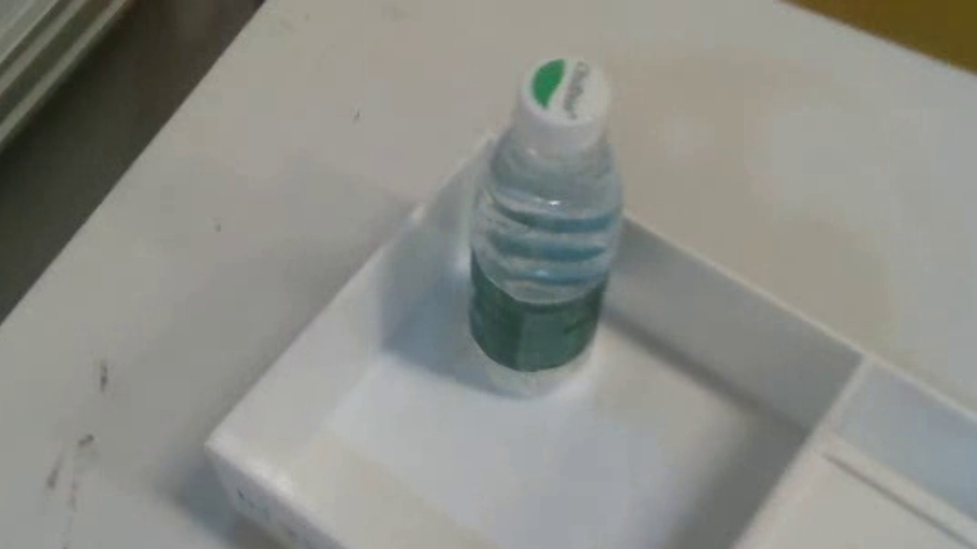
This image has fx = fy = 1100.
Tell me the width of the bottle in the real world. 2.3 inches.
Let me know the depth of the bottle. 16.7 inches.
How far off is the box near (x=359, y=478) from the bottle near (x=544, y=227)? 6.2 inches.
